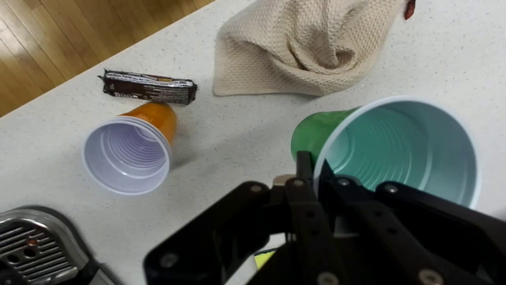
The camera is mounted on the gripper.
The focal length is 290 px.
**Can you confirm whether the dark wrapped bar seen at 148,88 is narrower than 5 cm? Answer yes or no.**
Yes

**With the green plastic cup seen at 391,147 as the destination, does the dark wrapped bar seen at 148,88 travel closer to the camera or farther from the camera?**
Closer

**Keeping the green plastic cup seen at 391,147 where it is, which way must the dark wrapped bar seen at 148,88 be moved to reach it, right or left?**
Right

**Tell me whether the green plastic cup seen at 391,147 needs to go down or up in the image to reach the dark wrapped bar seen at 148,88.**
Up

